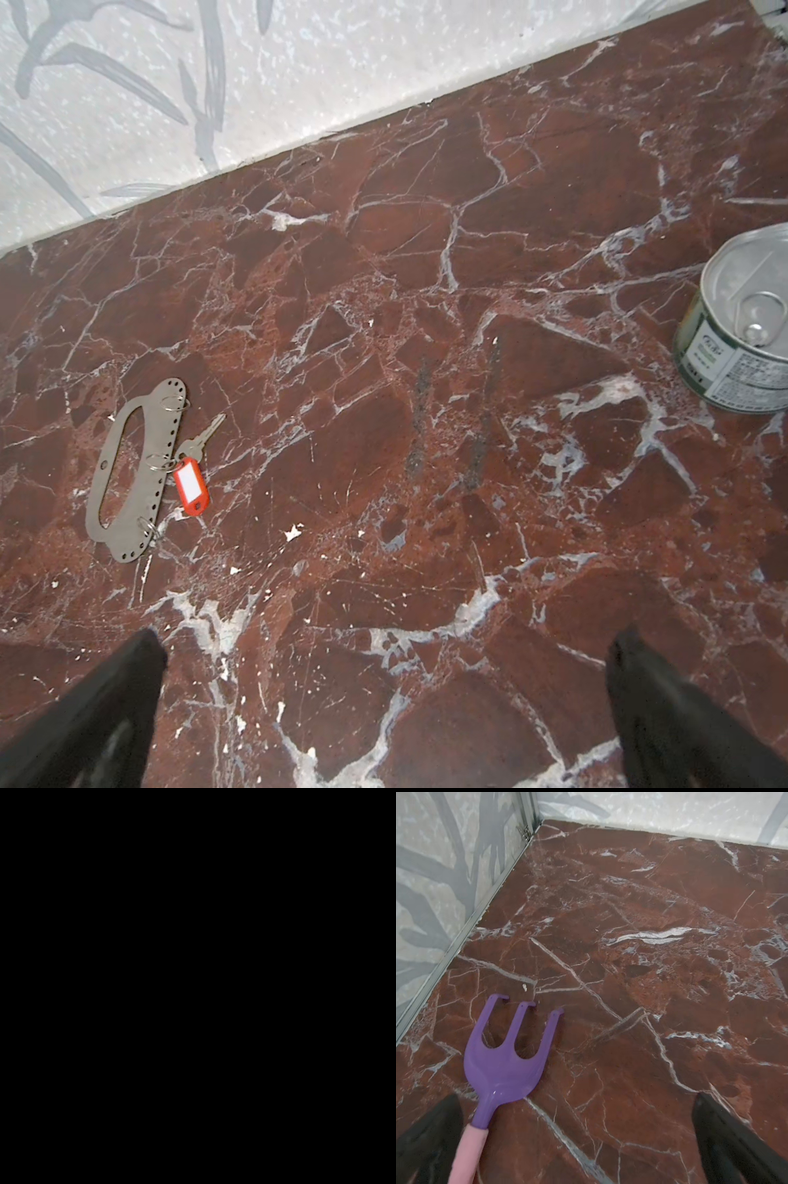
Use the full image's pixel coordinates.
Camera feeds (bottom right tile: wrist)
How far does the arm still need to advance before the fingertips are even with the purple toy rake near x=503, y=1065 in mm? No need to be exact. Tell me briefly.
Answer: Looks like 83 millimeters.
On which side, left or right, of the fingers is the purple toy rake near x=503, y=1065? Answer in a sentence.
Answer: Pretty sure it's left.
